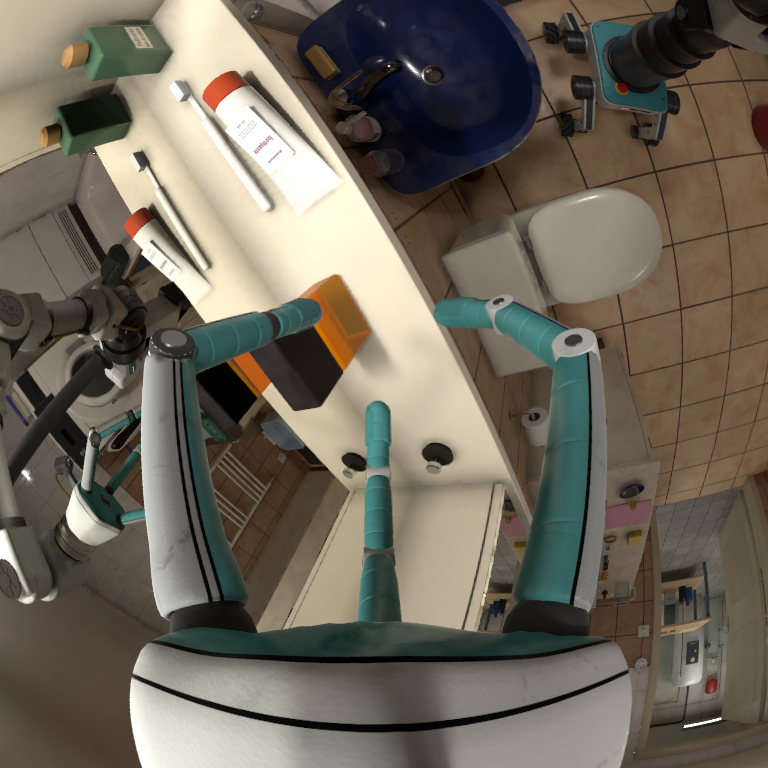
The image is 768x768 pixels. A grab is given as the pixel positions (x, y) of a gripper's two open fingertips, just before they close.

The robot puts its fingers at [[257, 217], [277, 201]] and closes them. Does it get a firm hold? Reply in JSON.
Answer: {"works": false, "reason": "off_balance"}

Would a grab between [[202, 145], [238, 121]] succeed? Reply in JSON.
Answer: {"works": false, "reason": "blocked"}

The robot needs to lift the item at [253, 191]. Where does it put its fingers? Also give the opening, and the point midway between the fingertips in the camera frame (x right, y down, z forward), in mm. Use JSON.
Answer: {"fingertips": [[213, 150], [232, 127]], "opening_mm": 33, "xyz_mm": [-145, -220, 215]}

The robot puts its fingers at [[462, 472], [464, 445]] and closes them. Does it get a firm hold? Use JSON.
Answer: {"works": false, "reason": "misses"}

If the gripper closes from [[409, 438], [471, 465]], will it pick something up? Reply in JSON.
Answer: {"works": true}

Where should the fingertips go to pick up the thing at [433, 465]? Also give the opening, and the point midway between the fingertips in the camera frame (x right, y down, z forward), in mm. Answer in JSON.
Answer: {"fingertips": [[413, 447], [462, 461]], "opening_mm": 61, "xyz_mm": [64, 84, 386]}

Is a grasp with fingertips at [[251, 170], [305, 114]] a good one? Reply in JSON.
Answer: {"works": true}

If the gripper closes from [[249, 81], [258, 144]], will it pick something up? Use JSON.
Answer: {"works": false, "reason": "too_narrow"}

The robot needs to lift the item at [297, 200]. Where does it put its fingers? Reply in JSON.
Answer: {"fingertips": [[249, 157], [286, 95]]}

